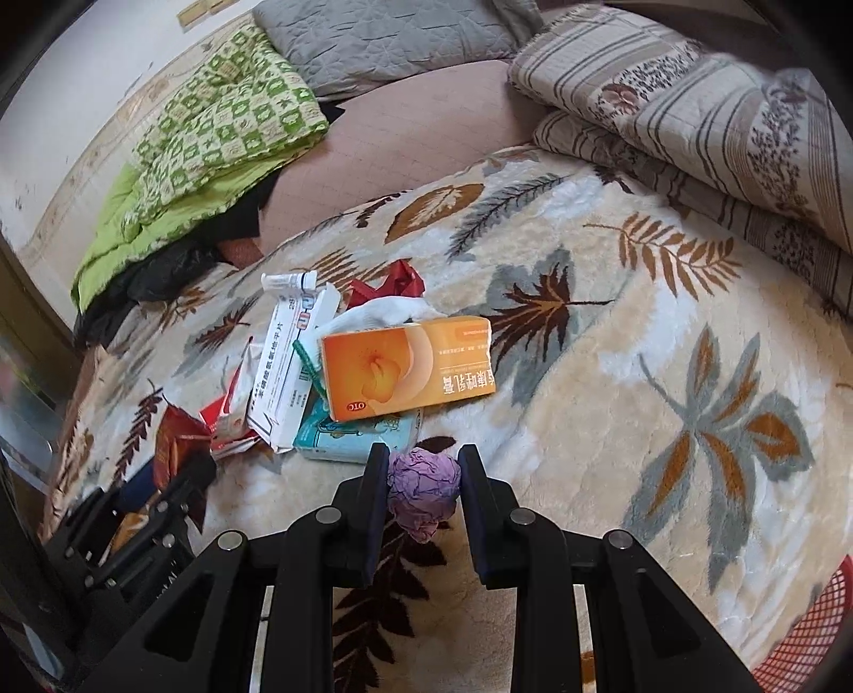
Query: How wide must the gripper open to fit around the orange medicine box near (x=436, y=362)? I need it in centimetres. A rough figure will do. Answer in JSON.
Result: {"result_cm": 5}
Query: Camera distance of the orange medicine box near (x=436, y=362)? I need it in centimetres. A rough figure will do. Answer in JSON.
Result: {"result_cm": 18}
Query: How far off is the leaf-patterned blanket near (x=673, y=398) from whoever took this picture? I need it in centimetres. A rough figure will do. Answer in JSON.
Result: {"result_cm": 15}
